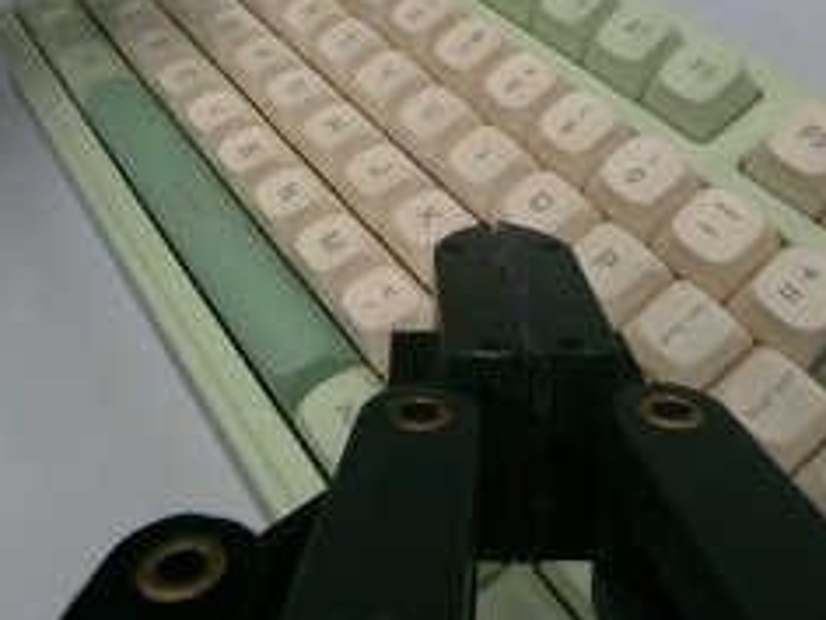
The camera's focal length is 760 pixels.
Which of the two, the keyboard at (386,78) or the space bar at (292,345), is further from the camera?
The keyboard.
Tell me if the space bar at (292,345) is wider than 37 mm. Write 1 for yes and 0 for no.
0
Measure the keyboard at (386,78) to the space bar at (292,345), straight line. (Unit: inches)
2.9 in.
